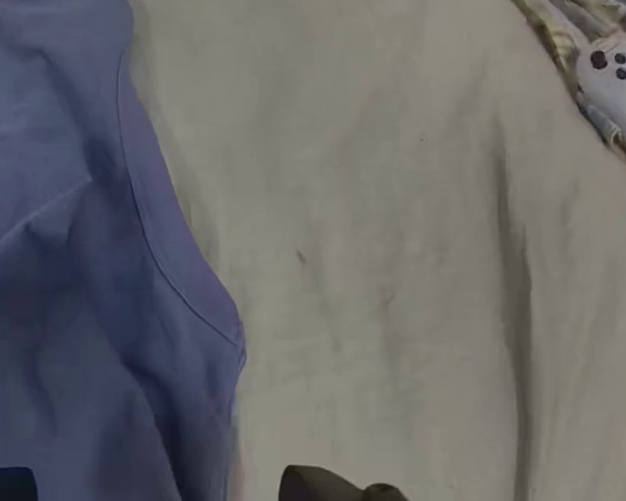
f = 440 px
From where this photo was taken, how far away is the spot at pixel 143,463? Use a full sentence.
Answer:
The spot at pixel 143,463 appears at a camera distance of 156 millimetres.
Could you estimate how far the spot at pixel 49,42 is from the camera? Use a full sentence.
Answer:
The camera sees the spot at pixel 49,42 at a depth of 222 millimetres.
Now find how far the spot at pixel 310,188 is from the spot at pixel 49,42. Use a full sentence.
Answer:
The spot at pixel 49,42 and the spot at pixel 310,188 sit about 189 millimetres from each other.
